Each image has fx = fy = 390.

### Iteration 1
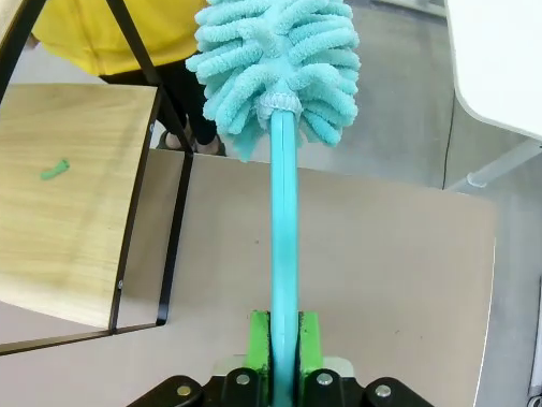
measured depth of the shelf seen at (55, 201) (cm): 28.2
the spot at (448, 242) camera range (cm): 44.5

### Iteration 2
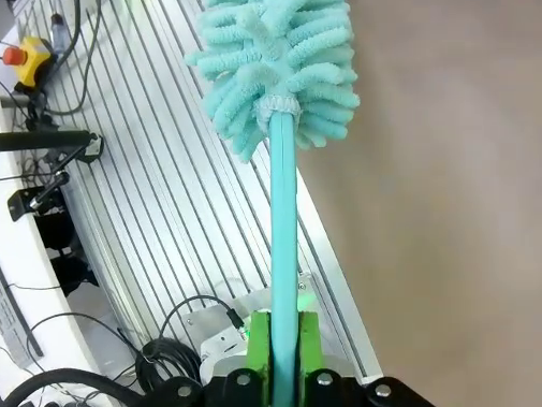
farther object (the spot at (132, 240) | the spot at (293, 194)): spot at (132, 240)

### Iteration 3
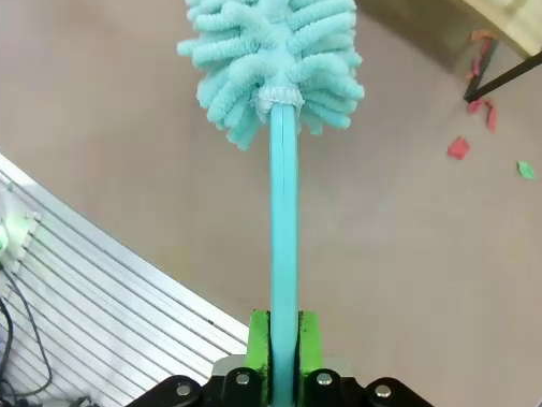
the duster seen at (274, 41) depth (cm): 12.8
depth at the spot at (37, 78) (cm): 46.1
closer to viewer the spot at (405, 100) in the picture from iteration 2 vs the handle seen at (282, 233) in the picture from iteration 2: handle seen at (282, 233) in the picture from iteration 2
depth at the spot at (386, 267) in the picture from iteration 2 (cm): 34.9
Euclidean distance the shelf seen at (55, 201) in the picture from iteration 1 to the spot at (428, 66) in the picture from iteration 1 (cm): 158.5
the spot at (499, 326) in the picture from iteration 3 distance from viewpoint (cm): 45.8
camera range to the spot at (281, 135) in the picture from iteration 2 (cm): 14.0
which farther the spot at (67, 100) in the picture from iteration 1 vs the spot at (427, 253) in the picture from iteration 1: spot at (427, 253) in the picture from iteration 1
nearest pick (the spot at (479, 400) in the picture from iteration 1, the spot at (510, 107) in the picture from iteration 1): spot at (510, 107) in the picture from iteration 1
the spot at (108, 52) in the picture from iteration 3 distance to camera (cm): 45.9
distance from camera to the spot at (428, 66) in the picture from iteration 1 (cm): 148.8
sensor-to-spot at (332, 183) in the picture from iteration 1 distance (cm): 45.7
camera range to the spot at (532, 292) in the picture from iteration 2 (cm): 29.6
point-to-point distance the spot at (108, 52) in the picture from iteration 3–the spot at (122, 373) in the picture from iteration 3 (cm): 52.7
